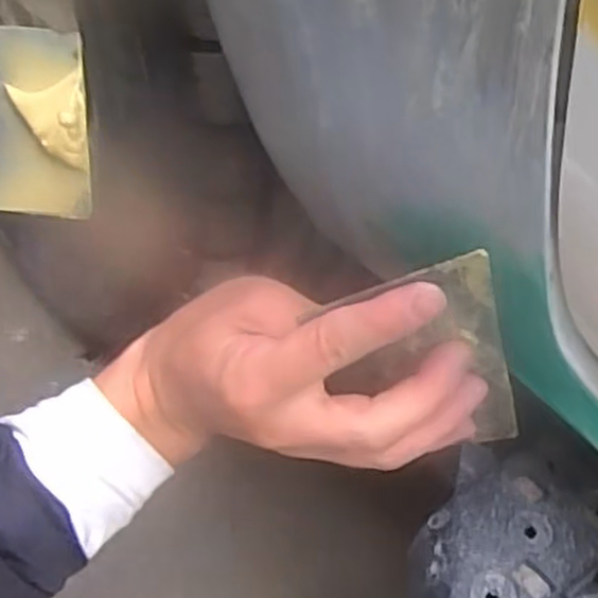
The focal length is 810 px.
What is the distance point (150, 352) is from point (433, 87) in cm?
16.4

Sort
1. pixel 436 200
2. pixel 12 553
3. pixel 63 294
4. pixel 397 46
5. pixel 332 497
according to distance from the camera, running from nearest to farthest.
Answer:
pixel 397 46, pixel 436 200, pixel 12 553, pixel 332 497, pixel 63 294

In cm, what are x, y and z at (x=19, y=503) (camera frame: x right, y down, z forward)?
(-11.6, 8.5, 34.0)

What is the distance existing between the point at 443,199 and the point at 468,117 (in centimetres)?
3.9

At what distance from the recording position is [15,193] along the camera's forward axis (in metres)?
0.344

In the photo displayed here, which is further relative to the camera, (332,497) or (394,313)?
(332,497)

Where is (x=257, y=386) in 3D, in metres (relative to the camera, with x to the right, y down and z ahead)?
(-0.015, 0.033, 0.302)

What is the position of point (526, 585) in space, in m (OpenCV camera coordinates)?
(0.099, 0.124, 0.343)

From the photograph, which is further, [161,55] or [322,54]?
[161,55]

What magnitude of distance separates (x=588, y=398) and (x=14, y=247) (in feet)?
2.325

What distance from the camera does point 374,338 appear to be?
0.283 meters

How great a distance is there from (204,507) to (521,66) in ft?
1.854

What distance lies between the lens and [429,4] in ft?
0.828

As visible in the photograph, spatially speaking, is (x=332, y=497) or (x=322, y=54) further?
(x=332, y=497)

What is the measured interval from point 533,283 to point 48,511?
21.8 cm

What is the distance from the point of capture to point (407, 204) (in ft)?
1.042

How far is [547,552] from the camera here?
351 mm

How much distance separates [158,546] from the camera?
27.46 inches

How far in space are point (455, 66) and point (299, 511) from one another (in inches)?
21.16

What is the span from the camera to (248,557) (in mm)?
697

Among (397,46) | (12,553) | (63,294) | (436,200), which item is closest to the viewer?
(397,46)

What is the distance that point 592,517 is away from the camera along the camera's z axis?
0.361 m

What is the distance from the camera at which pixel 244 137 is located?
0.483 metres
